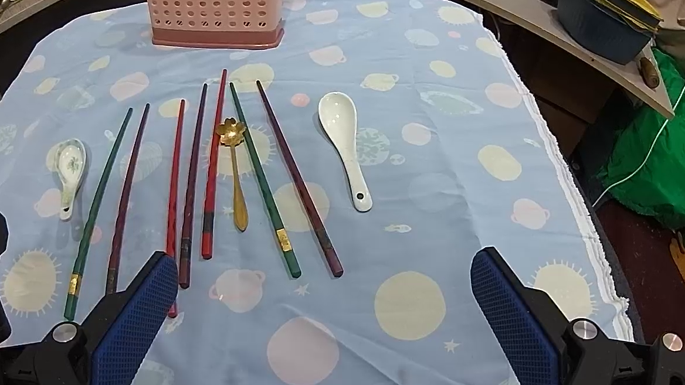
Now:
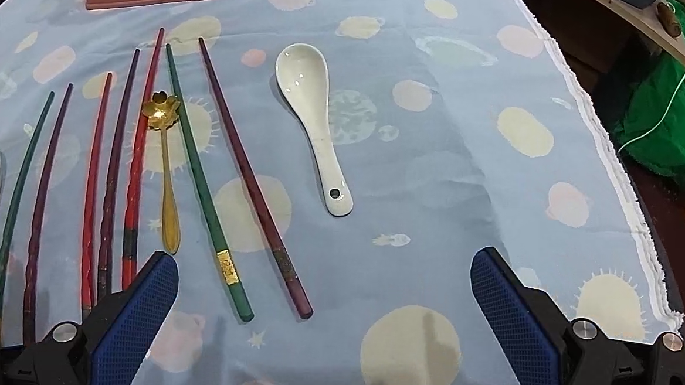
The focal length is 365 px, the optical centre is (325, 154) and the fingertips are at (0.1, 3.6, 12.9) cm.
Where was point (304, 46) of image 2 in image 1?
[339, 94]
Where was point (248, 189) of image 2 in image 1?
[298, 190]
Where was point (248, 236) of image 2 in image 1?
[298, 221]
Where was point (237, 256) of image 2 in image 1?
[290, 233]
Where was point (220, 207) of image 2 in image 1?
[278, 201]
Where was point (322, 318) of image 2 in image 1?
[349, 277]
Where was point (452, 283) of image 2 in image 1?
[439, 259]
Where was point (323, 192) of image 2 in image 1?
[352, 195]
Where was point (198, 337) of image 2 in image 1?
[259, 287]
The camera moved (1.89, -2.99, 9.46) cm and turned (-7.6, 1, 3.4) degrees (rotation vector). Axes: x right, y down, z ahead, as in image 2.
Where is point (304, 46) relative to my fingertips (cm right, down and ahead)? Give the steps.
Same point in image 1: (339, 94)
Lens distortion: small
Corrected for the turn = (339, 94) rotated by (7.6, -1, -3.4) degrees = (328, 42)
Shift in x = 328 − 304 = 24 px
Pixels from centre = 328 − 325 = 3 px
Depth = (focal length × move right − pixels from centre × move ahead) / shift = (365 × 1.89 − 3 × 9.46) / 24 = (689.85 − 28.38) / 24 = 661.47 / 24 = 27.6 cm
Right of the camera ≈ -1.7 cm
Down from the camera ≈ -8.5 cm
From the fingertips = (right, down, depth) − fingertips = (-1.7, -8.5, 27.6) − (0.1, 3.6, 12.9) = (-1.8, -12.1, 14.7) cm
Would the fingertips close on that exact spot? no
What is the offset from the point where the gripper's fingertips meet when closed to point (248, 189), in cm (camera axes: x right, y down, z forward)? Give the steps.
Same point in image 1: (298, 190)
Lens distortion: small
Corrected for the turn = (298, 190) rotated by (7.6, -1, -3.4) degrees = (292, 143)
Shift in y = 143 − 189 = -46 px
Pixels from centre = 143 − 154 = -11 px
Depth = (focal length × move down − pixels from centre × move ahead) / shift = (365 × (-2.99) − (-11) × 9.46) / (-46) = (-1091.35 − (-104.06)) / (-46) = -987.29 / (-46) = 21.5 cm
Right of the camera = (x − centre x) × depth / focal length = (248 − 325) × 21.5 / 365 = -4.5 cm
Down from the camera = (y − centre y) × depth / focal length = (189 − 154) × 21.5 / 365 = 2.1 cm
From the fingertips = (right, down, depth) − fingertips = (-4.5, 2.1, 21.5) − (0.1, 3.6, 12.9) = (-4.6, -1.5, 8.6) cm
Would the fingertips close on that exact spot? no
